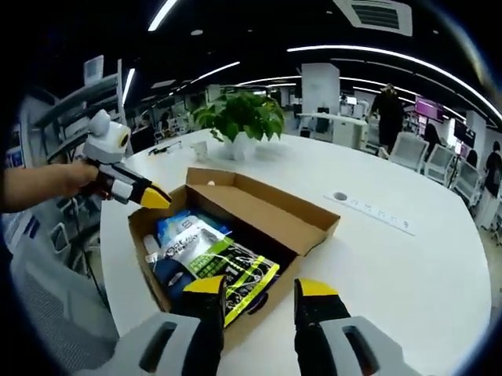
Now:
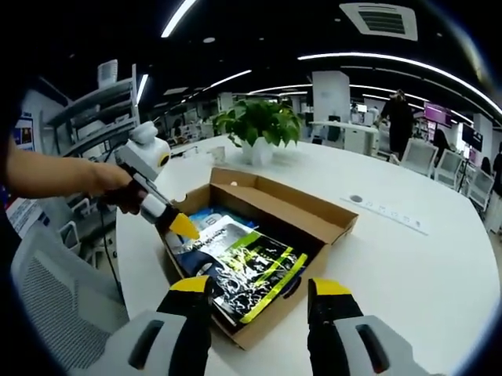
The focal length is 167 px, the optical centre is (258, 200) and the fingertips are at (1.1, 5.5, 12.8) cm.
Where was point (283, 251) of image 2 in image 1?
[254, 261]
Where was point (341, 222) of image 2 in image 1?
[322, 225]
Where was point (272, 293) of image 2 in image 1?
[241, 305]
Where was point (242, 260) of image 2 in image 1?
[212, 270]
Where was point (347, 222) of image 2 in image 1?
[327, 226]
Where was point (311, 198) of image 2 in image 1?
[291, 198]
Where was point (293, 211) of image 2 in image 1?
[272, 213]
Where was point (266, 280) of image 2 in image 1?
[235, 291]
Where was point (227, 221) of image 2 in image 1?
[201, 226]
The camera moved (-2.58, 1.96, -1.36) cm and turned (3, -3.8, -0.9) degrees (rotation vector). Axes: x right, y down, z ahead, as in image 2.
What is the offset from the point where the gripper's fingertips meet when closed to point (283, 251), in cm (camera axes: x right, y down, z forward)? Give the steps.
In image 1: (254, 261)
Lens distortion: small
Corrected for the turn = (254, 261) rotated by (-3, 3.8, 0.9) degrees = (264, 271)
Disparity in y = 271 − 251 = 20 px
Pixels from centre = 271 − 200 = 71 px
Depth = (focal length × move down − pixels from centre × move ahead) ÷ disparity = (167 × 1.96 − 71 × (-1.36)) ÷ 20 = (327.32 − (-96.56)) ÷ 20 = 423.88 ÷ 20 = 21.2 cm
Right of the camera ≈ 3.3 cm
Down from the camera ≈ 6.8 cm
Offset = (right, down, depth) − fingertips = (3.3, 6.8, 21.2) − (1.1, 5.5, 12.8) = (2.2, 1.3, 8.4) cm
If I closed now, would that point be between the fingertips? no
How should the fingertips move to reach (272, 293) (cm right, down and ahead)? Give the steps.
In image 1: (241, 305)
Lens distortion: too large to triangulate
Estimated depth ≈ 15.8 cm
Right of the camera ≈ 1.5 cm
Down from the camera ≈ 9.9 cm
Offset = (right, down, depth) − fingertips = (1.5, 9.9, 15.8) − (1.1, 5.5, 12.8) = (0.4, 4.4, 3.0) cm
If I closed now, would that point be between the fingertips? no
